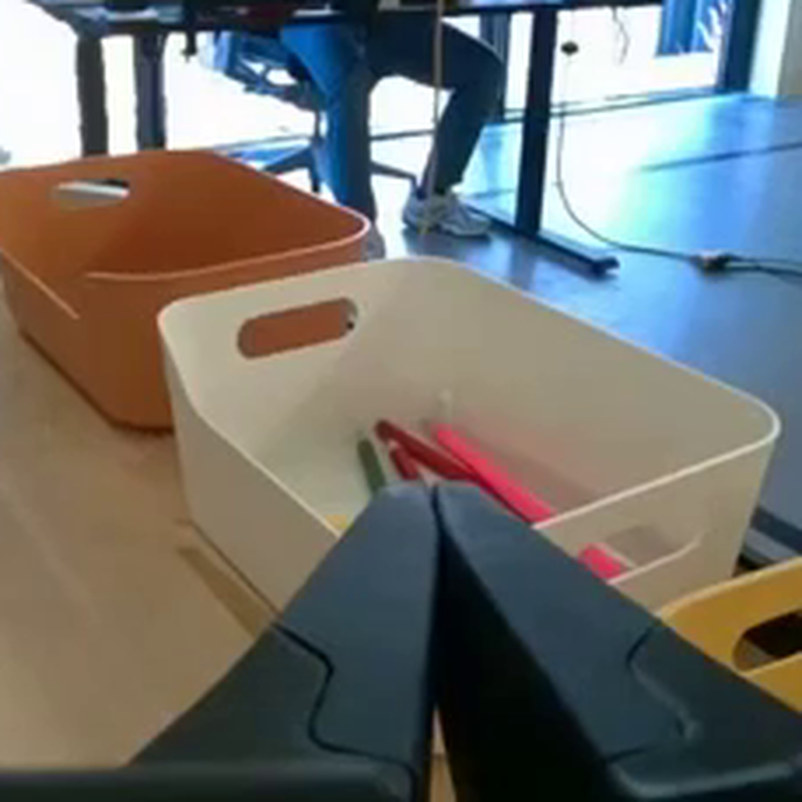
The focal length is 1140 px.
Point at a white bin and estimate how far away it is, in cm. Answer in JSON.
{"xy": [635, 439], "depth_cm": 41.0}
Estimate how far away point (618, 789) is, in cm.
5.7
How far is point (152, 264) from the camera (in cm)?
66.9
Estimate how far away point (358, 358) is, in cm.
47.7
